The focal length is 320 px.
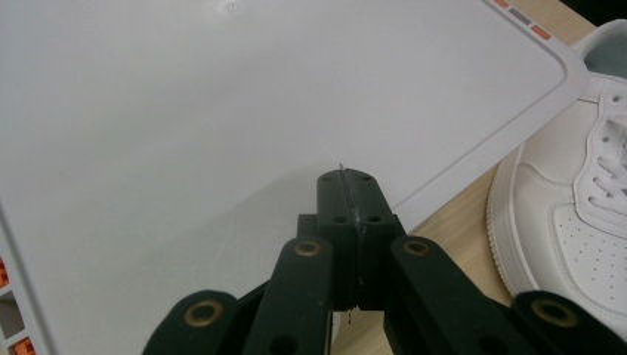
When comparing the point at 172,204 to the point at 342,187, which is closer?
the point at 342,187

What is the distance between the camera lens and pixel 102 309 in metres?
0.11

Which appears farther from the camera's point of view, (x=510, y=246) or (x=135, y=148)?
(x=510, y=246)

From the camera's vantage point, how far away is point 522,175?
316mm

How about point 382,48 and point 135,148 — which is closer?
point 135,148

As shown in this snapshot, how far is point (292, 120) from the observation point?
0.451 feet

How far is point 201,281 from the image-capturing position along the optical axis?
0.11 meters

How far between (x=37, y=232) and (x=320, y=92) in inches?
4.81

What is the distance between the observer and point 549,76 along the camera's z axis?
0.483 ft

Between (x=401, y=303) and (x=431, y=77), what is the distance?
114mm

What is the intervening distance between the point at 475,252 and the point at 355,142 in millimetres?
214

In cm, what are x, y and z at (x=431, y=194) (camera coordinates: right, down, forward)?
(4.4, 0.6, 12.2)

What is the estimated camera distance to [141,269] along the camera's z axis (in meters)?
0.11

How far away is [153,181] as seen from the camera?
126 millimetres

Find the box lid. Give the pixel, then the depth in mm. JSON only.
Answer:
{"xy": [222, 111], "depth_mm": 139}

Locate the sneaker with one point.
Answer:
(570,215)

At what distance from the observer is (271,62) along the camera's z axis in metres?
0.15

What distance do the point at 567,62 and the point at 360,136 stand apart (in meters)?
0.11

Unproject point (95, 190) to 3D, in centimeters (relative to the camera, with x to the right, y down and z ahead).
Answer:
(-8.5, 0.5, 12.4)
